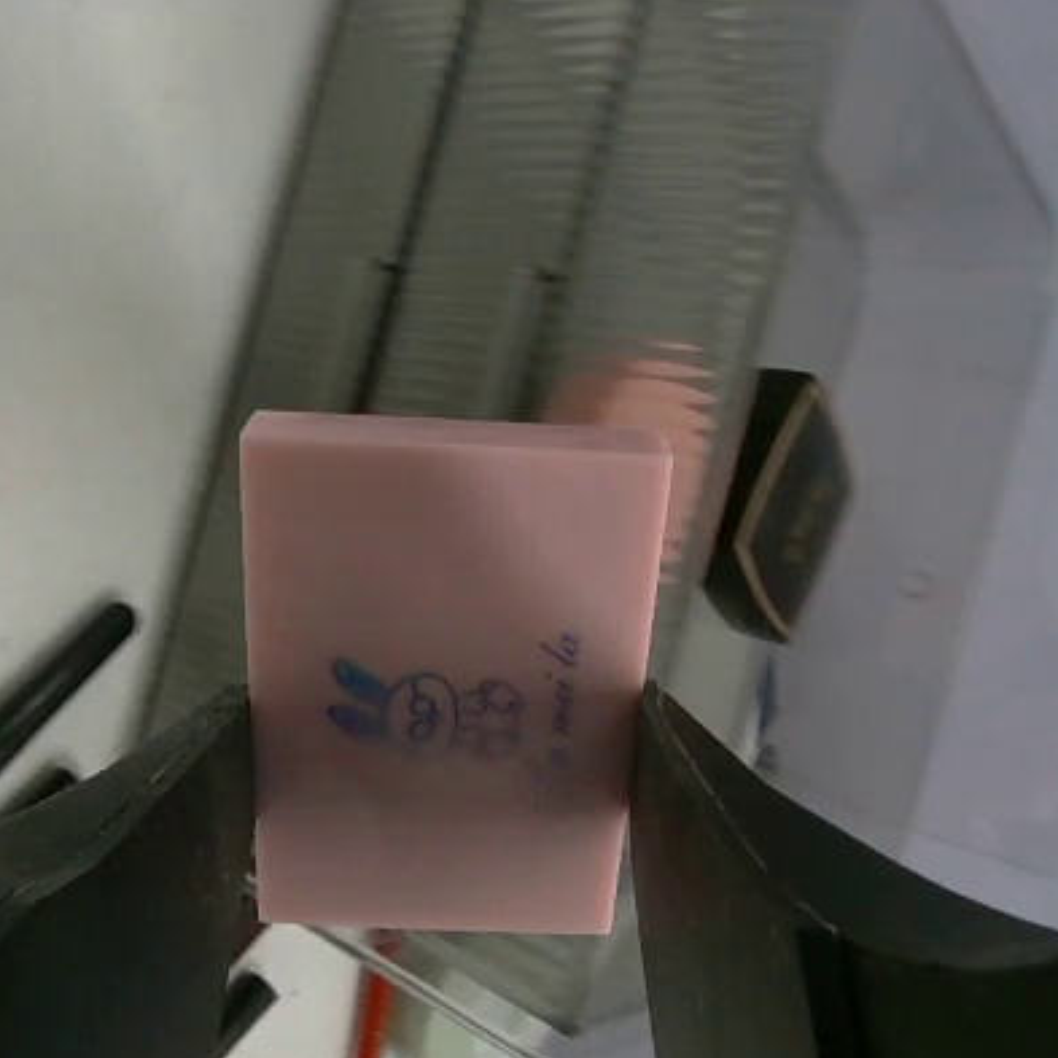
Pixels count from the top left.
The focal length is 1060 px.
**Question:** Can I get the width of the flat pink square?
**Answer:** ~0.051 m

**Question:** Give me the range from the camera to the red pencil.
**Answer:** ~0.415 m

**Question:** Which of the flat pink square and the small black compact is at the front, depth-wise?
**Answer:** the flat pink square

